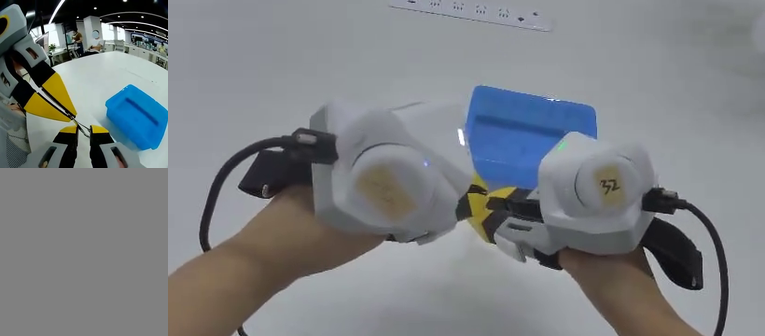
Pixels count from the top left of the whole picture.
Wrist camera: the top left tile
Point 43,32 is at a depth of 0.592 m.
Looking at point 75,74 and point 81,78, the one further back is point 75,74.
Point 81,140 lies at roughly 0.138 m from the camera.
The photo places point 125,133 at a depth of 0.126 m.
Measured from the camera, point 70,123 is 0.179 m away.
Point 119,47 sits 2.282 m from the camera.
